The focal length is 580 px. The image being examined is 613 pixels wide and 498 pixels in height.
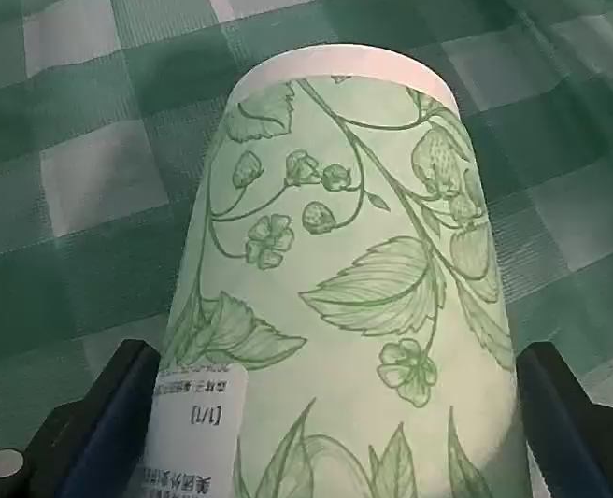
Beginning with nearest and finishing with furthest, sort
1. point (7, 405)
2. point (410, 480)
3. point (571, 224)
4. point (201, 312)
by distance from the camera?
point (410, 480) < point (201, 312) < point (7, 405) < point (571, 224)

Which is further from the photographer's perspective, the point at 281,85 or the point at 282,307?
the point at 281,85

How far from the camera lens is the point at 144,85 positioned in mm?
174

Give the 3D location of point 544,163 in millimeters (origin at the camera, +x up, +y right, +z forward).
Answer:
(27, 79, 178)

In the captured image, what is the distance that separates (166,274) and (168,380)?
6.9 cm

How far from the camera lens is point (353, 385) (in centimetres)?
7.9

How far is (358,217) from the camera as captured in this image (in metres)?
0.093

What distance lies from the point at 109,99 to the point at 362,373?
0.436 ft

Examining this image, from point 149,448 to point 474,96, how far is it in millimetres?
151

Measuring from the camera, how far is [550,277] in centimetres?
16.5

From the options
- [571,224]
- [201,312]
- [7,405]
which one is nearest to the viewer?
[201,312]

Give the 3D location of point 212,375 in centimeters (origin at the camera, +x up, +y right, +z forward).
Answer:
(-1.9, -1.4, 8.4)

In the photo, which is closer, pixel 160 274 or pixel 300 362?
pixel 300 362

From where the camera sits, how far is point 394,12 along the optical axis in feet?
0.630

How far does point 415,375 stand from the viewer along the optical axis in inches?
3.15

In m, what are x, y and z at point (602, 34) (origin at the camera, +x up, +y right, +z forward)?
(0.085, 0.120, 0.198)

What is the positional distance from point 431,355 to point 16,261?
0.125 metres

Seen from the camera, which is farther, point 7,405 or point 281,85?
point 7,405

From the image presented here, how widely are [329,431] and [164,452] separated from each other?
0.027 metres

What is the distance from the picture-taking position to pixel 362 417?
3.00 inches

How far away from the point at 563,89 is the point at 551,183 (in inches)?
1.58

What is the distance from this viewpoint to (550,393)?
0.304 ft

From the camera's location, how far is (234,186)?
10.3 centimetres
